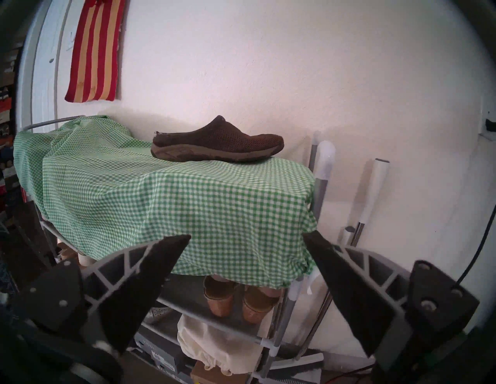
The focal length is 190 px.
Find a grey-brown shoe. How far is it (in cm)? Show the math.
Position in the image: (219, 140)
Edge pixels: (153, 138), (283, 138)
Span in pixels = 283 − 153 = 130 px
Actual span ≈ 24.5 cm
Distance = focal length × actual span / span in pixels = 190 × 24.5 / 130 = 35.8 cm
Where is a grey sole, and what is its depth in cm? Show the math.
Position in the image: (181, 152)
Edge pixels: (151, 153), (276, 153)
Span in pixels = 276 − 151 = 125 px
Actual span ≈ 23.6 cm
Distance = focal length × actual span / span in pixels = 190 × 23.6 / 125 = 35.9 cm
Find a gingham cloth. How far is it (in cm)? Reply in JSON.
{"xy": [95, 182], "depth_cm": 25.2}
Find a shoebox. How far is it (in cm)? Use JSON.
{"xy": [162, 351], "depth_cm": 43.6}
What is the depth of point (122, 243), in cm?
25.4
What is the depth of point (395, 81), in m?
0.356
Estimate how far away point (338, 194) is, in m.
0.477
